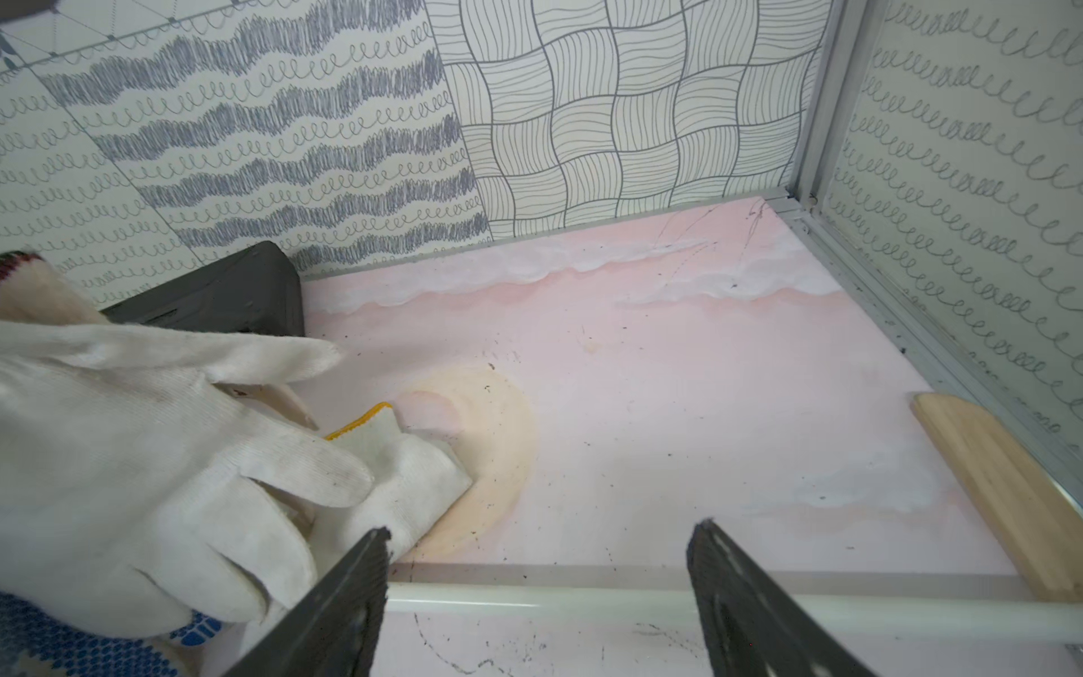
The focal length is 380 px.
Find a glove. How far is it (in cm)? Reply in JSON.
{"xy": [137, 511], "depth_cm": 17.5}
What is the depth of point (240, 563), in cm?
19.9
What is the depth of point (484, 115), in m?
0.416
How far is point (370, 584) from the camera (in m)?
0.085
